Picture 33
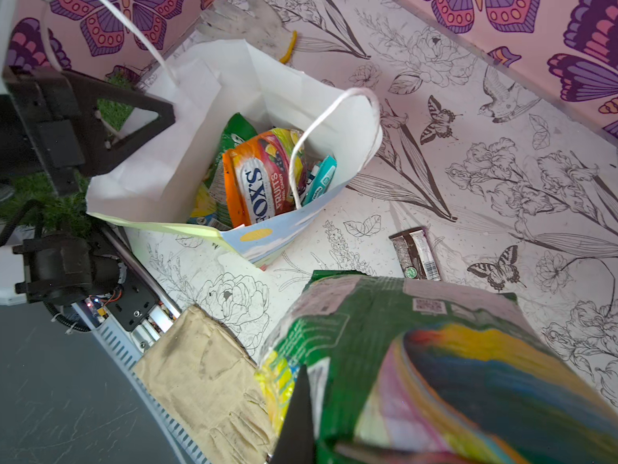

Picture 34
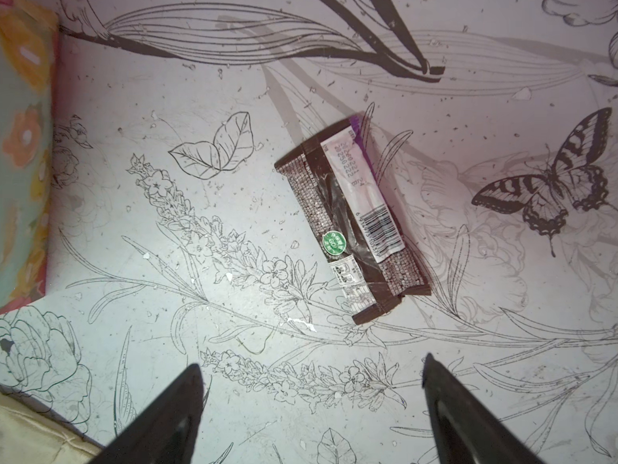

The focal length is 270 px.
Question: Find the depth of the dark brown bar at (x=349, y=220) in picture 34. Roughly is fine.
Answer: Roughly 0.17m from the viewpoint.

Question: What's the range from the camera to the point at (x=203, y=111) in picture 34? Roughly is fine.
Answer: It's roughly 0.19m from the lens.

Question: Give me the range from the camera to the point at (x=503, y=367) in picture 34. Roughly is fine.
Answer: Approximately 0.20m.

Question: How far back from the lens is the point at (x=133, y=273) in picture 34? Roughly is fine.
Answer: About 0.22m.

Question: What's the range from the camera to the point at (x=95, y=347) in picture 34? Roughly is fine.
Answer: I'd estimate 0.24m.

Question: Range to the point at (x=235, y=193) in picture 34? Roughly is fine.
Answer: About 0.20m.

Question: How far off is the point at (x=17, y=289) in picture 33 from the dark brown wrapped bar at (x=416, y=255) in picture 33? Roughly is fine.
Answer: The distance is about 0.54m.

